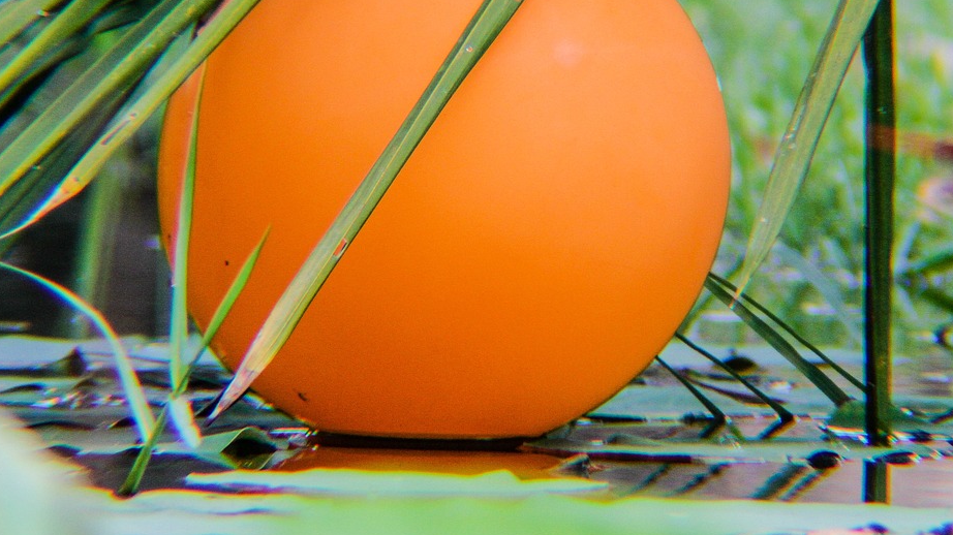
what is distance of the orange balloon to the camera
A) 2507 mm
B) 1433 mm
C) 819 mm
C
